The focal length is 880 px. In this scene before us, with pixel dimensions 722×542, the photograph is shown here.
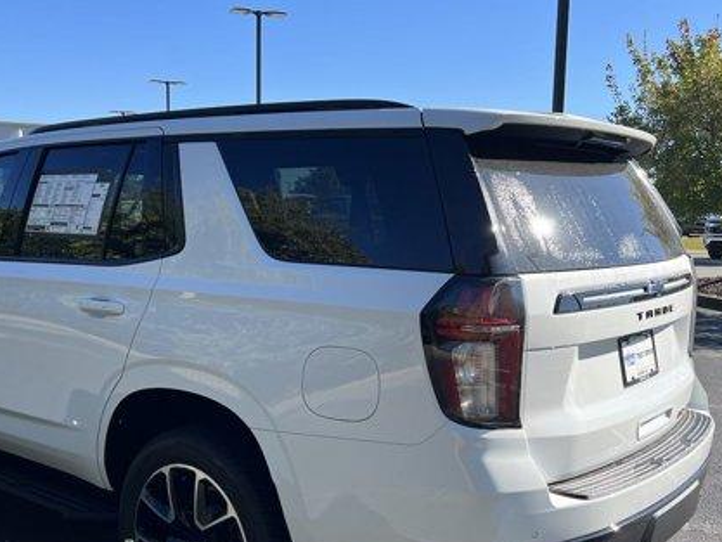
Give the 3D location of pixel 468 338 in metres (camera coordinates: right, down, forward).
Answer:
(0.29, 0.19, 2.46)

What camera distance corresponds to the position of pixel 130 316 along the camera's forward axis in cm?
311

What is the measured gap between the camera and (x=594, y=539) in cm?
260

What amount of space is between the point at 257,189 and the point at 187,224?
11.9 inches

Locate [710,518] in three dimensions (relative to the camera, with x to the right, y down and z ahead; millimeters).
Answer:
(1810, 1288, 4658)

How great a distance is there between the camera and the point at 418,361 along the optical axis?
8.12 feet

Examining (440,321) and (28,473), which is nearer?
(440,321)

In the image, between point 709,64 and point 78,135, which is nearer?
point 78,135

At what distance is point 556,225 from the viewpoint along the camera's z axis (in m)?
2.80

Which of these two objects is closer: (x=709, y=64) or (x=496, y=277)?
(x=496, y=277)

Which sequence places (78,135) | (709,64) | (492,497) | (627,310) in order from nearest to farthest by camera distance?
1. (492,497)
2. (627,310)
3. (78,135)
4. (709,64)

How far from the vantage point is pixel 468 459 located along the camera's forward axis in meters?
2.43

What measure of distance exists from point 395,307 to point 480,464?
19.5 inches

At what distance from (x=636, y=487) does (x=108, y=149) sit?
2322 mm

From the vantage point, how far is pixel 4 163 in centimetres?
396

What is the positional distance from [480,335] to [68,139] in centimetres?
213

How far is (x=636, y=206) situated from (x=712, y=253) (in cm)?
2525

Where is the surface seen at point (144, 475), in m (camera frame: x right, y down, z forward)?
(-0.78, 0.74, 3.10)

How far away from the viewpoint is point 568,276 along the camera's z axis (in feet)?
8.78

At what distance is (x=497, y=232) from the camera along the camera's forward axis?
2.56 metres

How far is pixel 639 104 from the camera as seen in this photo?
16230 mm

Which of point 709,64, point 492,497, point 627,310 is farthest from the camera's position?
point 709,64

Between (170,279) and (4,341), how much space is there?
1030mm
